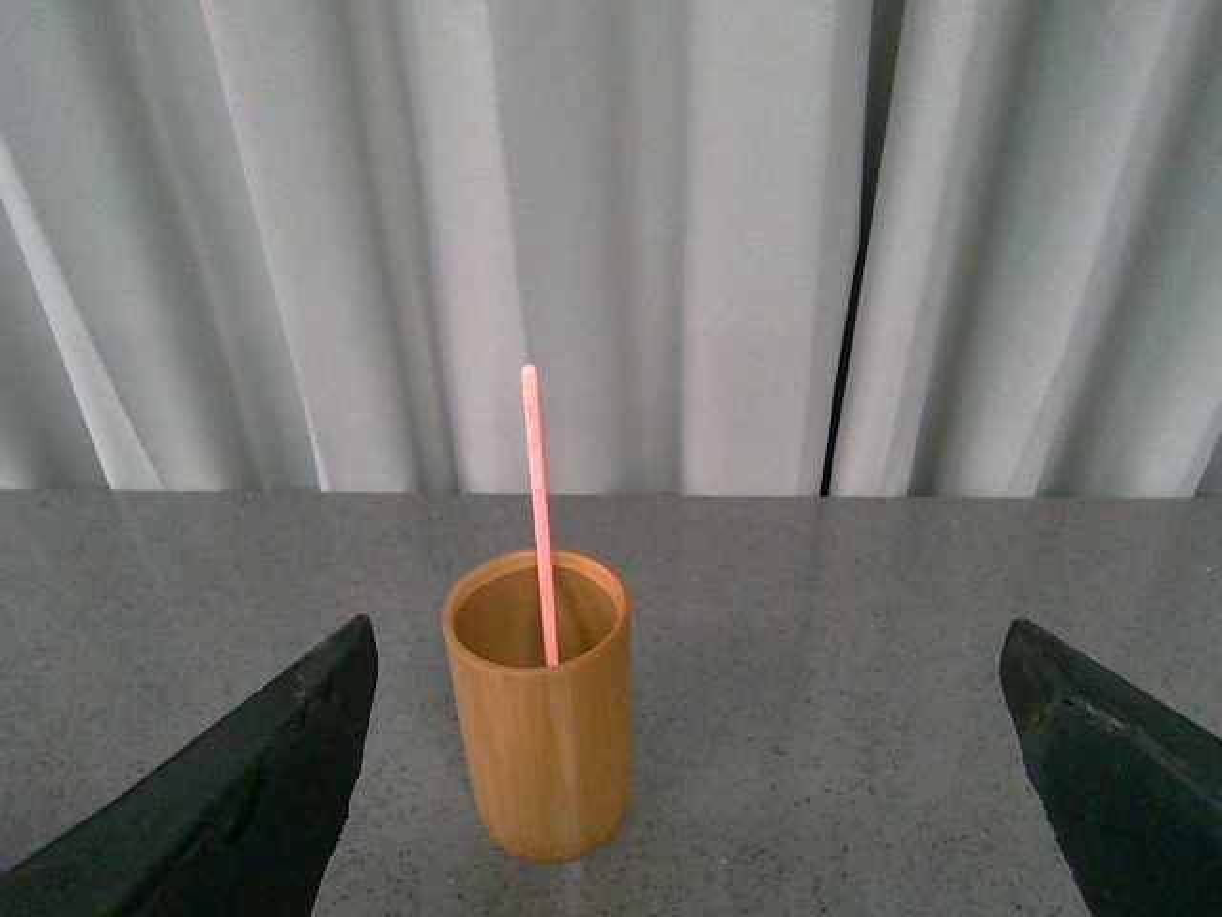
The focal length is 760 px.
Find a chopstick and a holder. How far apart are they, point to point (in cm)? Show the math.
Chopstick: pixel (539, 505), depth ≈ 34.8 cm
Holder: pixel (539, 717), depth ≈ 30.8 cm
Gap across the image ≈ 8.4 cm
Depth gap = 34.8 − 30.8 = 4.0 cm
Total distance = √(gap across the image² + depth gap²) = √(8.4² + 4.0²) = 9.3 cm
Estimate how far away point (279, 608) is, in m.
0.531
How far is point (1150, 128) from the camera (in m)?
0.486
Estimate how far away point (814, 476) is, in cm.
65.0
